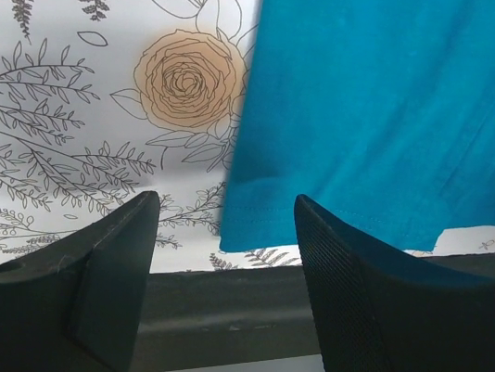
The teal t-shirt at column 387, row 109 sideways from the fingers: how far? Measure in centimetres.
7.0 cm right or so.
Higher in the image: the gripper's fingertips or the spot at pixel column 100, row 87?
The spot at pixel column 100, row 87 is higher in the image.
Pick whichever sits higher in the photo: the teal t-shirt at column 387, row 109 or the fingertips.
In the photo, the teal t-shirt at column 387, row 109 appears higher than the fingertips.
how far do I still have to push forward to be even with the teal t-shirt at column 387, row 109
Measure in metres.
0.034 m more.
